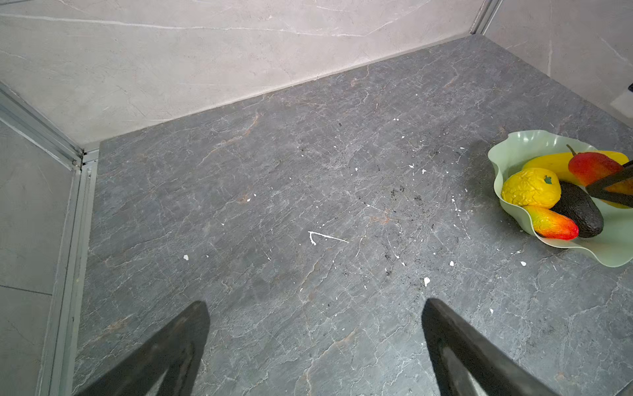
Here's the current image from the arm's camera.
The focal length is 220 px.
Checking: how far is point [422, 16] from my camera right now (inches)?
about 24.4 inches
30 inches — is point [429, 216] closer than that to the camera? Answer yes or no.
yes
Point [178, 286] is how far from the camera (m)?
about 0.339 meters
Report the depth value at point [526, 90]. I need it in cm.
about 56.8 centimeters
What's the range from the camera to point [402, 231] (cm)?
about 37.9 centimeters
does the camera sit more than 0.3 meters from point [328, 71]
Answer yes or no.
yes
